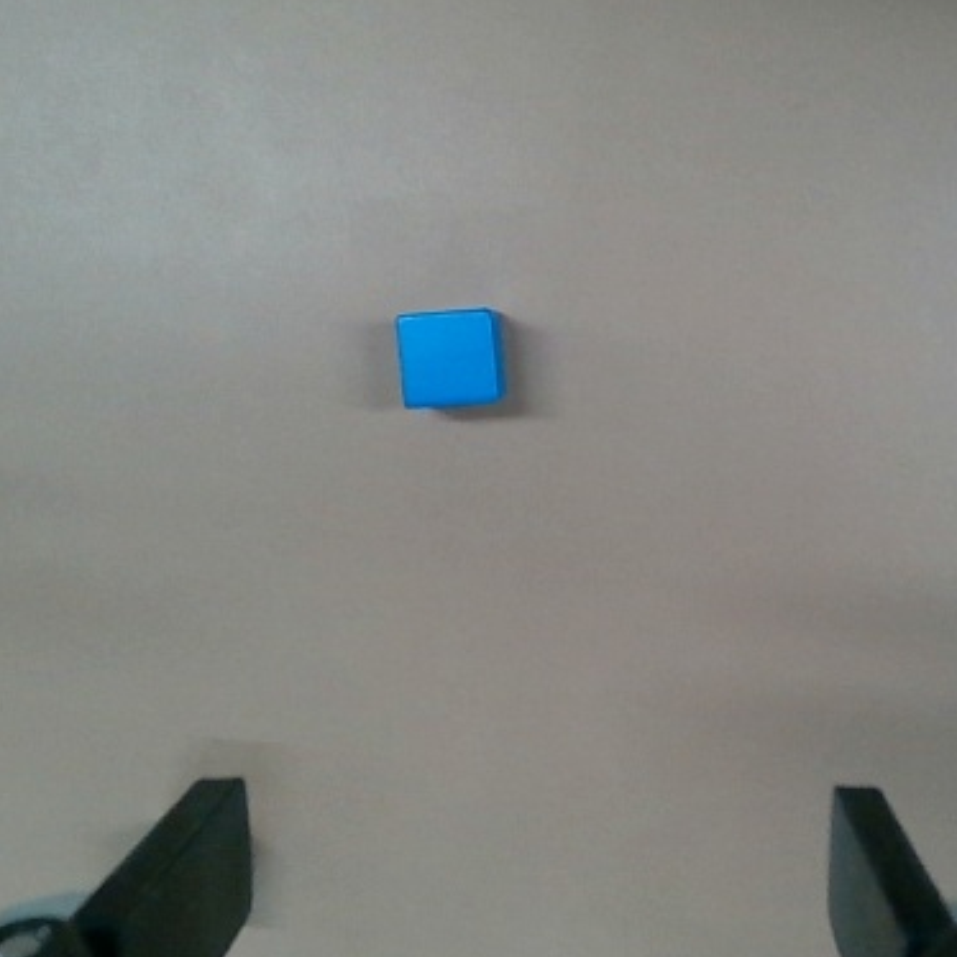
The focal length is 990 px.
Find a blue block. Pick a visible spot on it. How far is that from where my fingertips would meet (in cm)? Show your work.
Where the fingertips would meet: at (550, 809), depth ≈ 16.4 cm
Blue block: at (451, 367), depth ≈ 51.8 cm
Ahead = object depth − fingertip depth = 51.8 − 16.4 = 35.4 cm
Right of the fingertips ≈ -7.5 cm
Down from the fingertips ≈ -10.3 cm
Total distance = √(ahead² + right² + down²) = √(35.4² + (-7.5)² + (-10.3)²) = 37.6 cm
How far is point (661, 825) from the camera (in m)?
0.59
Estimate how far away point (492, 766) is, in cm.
59.0
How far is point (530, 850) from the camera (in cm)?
59.6
